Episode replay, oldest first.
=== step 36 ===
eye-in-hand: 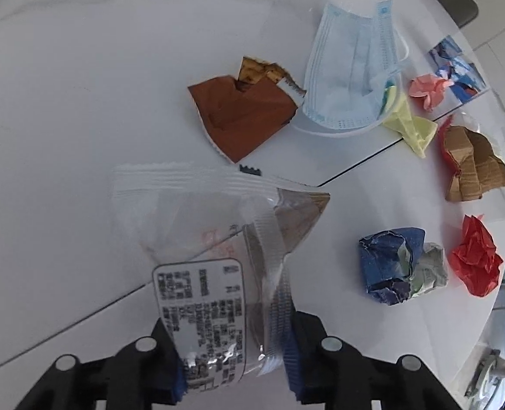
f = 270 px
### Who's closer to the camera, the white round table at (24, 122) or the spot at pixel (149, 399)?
The spot at pixel (149, 399) is in front.

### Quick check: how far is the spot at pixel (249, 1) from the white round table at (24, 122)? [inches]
8.0 inches

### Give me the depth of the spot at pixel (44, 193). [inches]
I'd estimate 4.6 inches.

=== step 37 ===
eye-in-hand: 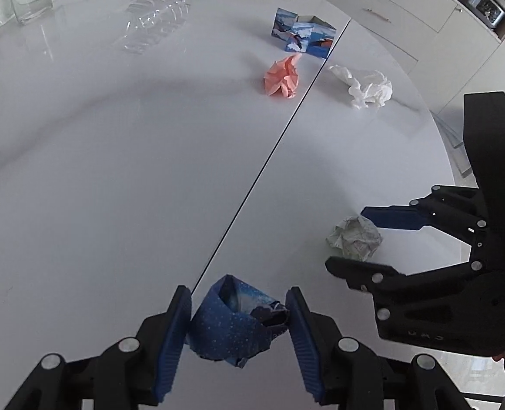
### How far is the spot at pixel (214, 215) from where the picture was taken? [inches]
7.6 inches from the camera.

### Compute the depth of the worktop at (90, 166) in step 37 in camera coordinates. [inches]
That's 7.5 inches.

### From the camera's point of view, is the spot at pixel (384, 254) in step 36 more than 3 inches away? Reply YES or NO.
YES

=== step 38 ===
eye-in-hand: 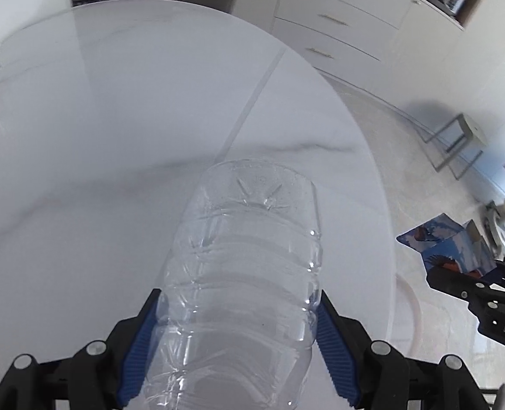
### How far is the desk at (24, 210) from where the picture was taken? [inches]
8.8 inches, roughly.

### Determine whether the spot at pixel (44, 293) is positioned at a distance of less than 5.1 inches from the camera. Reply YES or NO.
NO

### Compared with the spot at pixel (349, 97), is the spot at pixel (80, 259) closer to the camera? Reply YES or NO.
YES

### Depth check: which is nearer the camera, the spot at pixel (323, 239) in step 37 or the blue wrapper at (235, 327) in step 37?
The blue wrapper at (235, 327) in step 37, I think.

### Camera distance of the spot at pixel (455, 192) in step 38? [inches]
Estimated at 63.7 inches.

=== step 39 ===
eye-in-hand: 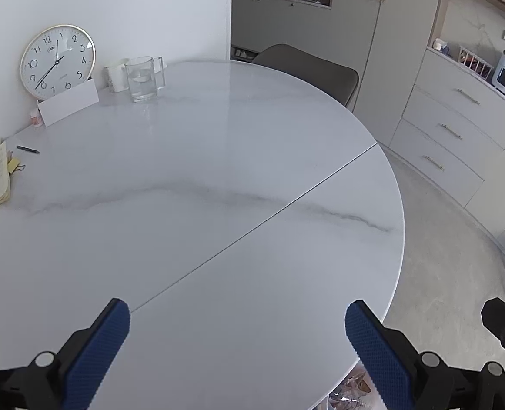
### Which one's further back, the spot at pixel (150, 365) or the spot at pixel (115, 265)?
The spot at pixel (115, 265) is further.

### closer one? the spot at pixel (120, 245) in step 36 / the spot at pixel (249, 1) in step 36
The spot at pixel (120, 245) in step 36 is closer to the camera.

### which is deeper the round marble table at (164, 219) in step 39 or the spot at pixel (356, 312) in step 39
Probably the round marble table at (164, 219) in step 39.

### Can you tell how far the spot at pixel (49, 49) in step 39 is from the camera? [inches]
21.1 inches, roughly.

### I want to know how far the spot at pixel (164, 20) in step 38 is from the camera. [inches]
18.6 inches or so.

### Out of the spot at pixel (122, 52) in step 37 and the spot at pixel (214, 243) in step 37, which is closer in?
Looks like the spot at pixel (214, 243) in step 37.

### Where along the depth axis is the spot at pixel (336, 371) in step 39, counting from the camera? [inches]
Around 10.9 inches.

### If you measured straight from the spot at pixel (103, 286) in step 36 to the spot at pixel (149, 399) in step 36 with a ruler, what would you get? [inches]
Best guess: 3.1 inches.

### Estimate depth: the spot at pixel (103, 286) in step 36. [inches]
4.6 inches from the camera.

